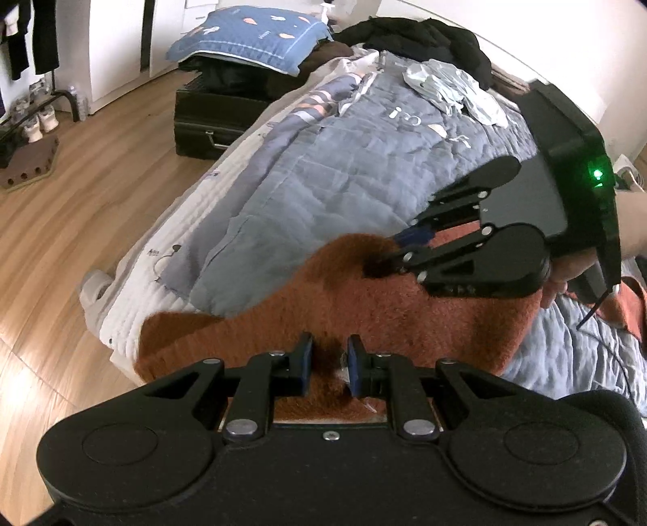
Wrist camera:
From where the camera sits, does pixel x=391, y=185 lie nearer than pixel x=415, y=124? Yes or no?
Yes.

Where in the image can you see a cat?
No cat in view.

